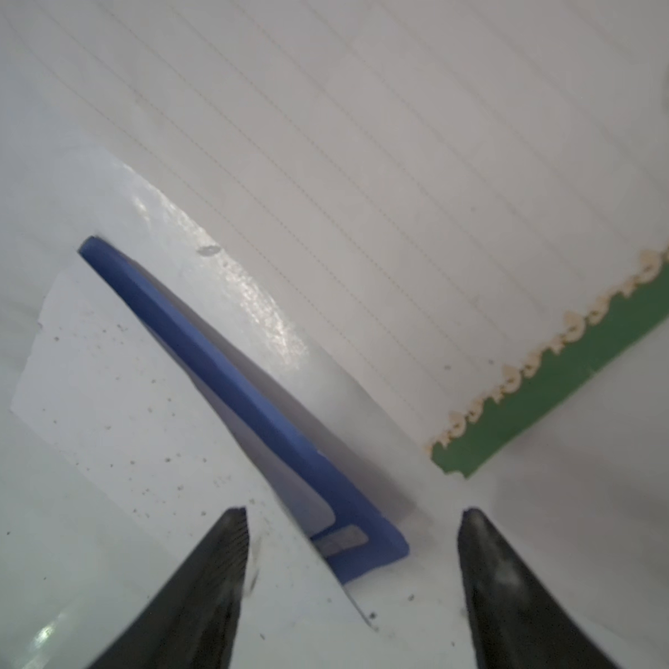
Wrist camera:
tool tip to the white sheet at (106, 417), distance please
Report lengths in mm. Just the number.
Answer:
98
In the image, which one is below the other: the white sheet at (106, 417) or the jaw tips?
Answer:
the jaw tips
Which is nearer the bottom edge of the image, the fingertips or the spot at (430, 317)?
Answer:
the fingertips
